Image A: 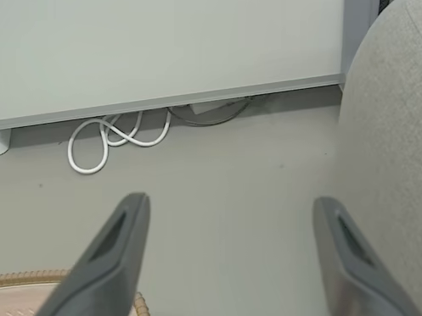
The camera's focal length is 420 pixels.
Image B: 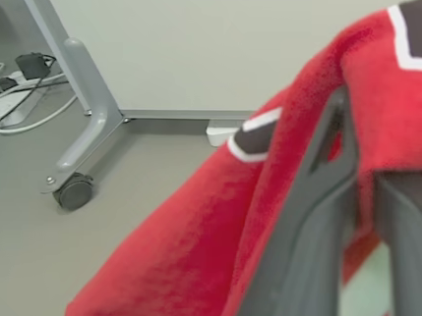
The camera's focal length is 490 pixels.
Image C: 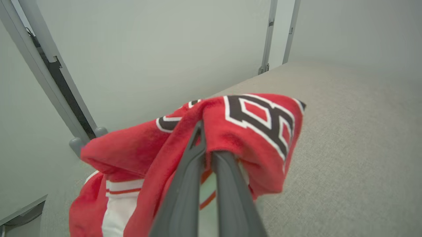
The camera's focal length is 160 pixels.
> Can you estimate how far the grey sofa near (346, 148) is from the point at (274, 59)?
38.8 inches.
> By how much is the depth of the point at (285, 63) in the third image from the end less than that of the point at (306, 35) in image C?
6.6 inches.
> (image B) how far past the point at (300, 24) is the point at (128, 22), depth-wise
5.9 inches.
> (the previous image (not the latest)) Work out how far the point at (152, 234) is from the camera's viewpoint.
5.0 inches.
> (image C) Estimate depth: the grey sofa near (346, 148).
11.5 inches.
